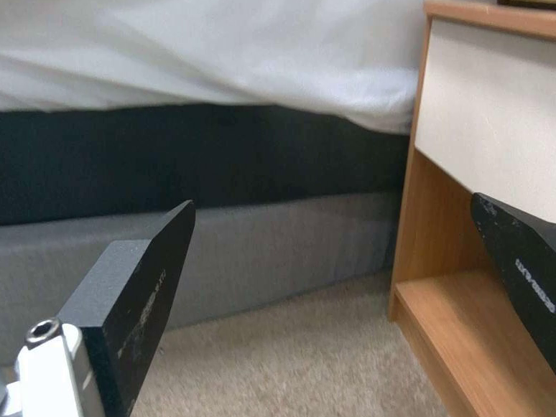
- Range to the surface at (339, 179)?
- The camera is 59.5 cm from the surface at (339, 179).
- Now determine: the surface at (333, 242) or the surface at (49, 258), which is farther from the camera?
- The surface at (333, 242) sits farther back.
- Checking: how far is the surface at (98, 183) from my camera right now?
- Its depth is about 52.1 cm.
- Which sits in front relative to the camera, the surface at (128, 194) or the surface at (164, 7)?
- That would be the surface at (164, 7).
